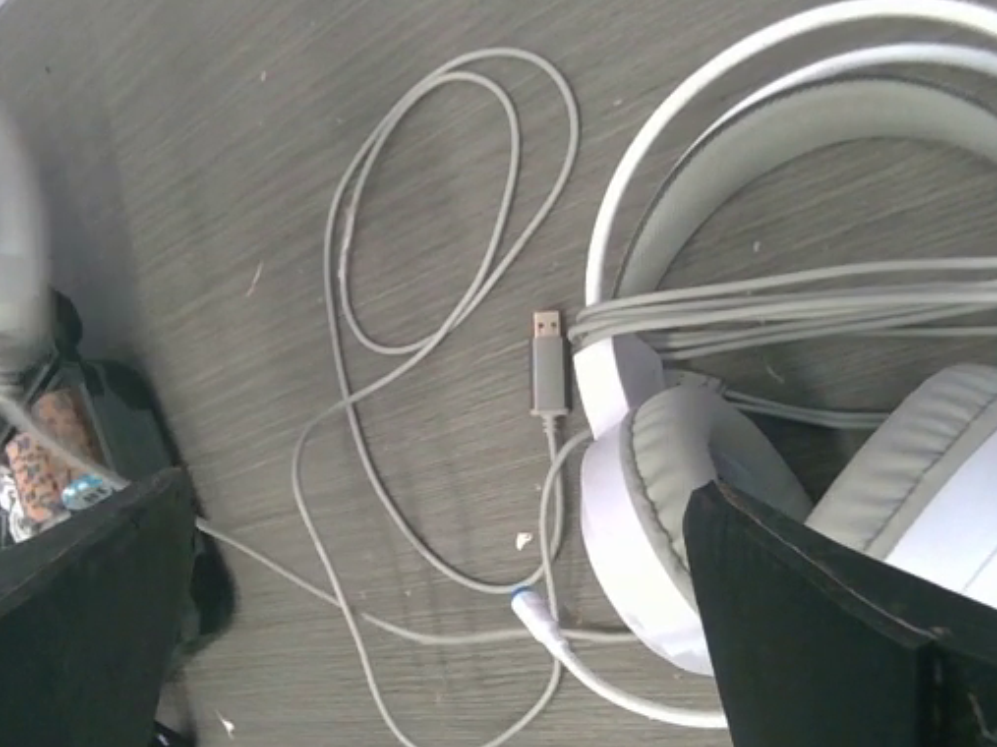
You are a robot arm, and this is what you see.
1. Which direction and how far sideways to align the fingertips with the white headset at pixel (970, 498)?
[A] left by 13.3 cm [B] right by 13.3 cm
[B]
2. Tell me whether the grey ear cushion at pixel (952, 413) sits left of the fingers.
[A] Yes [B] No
[B]
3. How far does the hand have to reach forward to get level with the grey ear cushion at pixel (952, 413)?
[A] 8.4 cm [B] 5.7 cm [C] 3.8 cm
[B]
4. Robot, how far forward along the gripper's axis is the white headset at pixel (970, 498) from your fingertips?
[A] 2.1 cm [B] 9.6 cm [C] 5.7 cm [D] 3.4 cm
[D]
